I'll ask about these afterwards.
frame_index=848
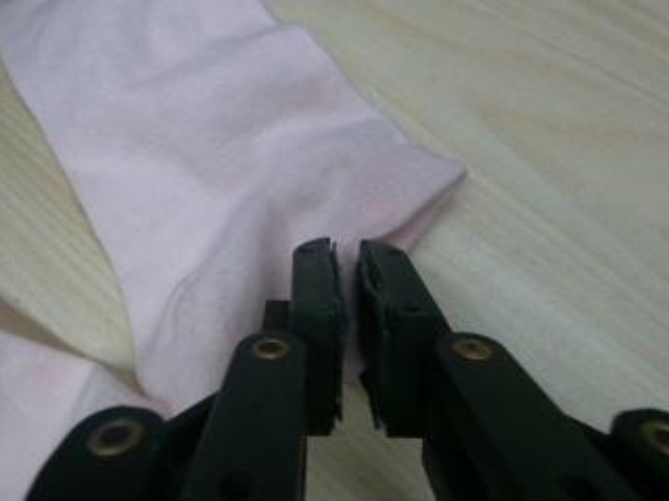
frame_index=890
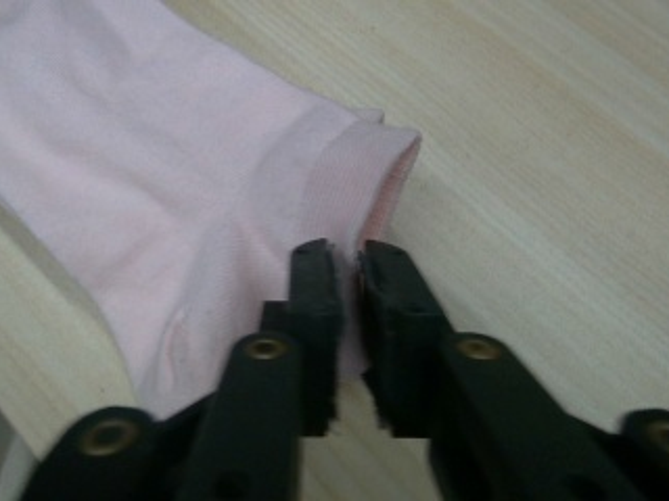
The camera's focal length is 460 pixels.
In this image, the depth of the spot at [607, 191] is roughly 5.6in.
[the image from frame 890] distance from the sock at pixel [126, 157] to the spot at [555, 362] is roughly 5.1in
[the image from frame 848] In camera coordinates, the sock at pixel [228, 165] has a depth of 4.1in.
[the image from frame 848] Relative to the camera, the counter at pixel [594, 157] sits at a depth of 5.0in.
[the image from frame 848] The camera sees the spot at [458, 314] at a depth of 4.5in.
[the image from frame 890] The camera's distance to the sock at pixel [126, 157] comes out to 4.8in.
